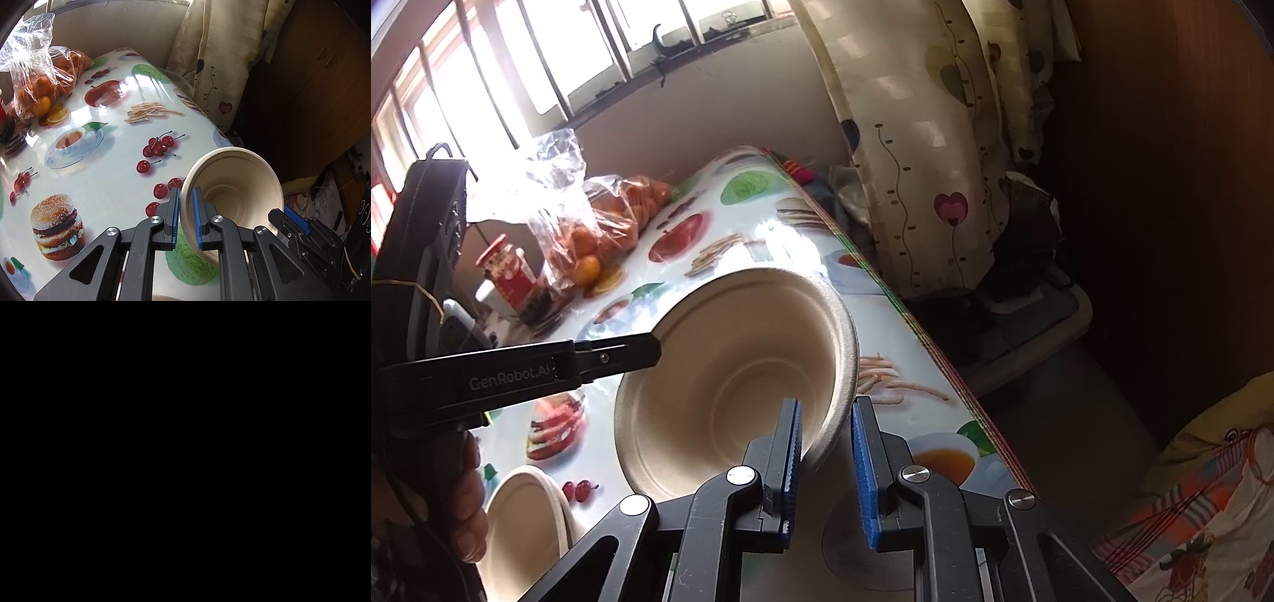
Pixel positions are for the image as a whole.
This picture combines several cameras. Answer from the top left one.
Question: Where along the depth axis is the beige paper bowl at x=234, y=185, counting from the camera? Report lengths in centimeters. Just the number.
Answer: 17.6

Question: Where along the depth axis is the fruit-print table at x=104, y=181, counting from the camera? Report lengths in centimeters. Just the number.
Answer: 15.8

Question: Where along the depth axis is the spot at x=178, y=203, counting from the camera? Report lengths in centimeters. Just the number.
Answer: 9.9

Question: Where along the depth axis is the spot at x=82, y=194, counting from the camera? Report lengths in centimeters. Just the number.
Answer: 14.0

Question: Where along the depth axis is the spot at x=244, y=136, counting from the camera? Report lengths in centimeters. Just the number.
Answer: 83.9

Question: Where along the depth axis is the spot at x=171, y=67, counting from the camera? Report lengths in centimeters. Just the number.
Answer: 52.4

